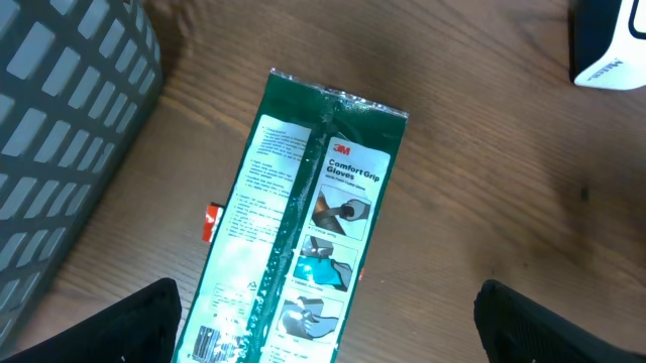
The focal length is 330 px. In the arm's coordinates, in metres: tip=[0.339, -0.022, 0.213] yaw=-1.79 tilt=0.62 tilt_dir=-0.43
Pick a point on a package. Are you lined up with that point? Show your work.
Package: at (273, 301)
Going straight down, the gripper lands at: (291, 254)
Gap right in the picture ~ -0.015 m
Gap up in the picture ~ -0.041 m
Picture right, in the arm's axes = (cos(yaw), sin(yaw)) = (cos(-1.79), sin(-1.79)) = (-0.217, -0.976)
Picture up, in the arm's axes = (-sin(yaw), cos(yaw)) = (0.976, -0.217)
Move = gap right * picture right + gap up * picture up = -0.015 * (-0.217, -0.976) + (-0.041) * (0.976, -0.217) = (-0.037, 0.024) m
Target = tip + move = (0.339, -0.022) + (-0.037, 0.024) = (0.302, 0.002) m
Length of the move = sqrt((-0.037)**2 + 0.024**2) = 0.044 m
Lined up (within 0.02 m)? 0.044 >= 0.02, so no
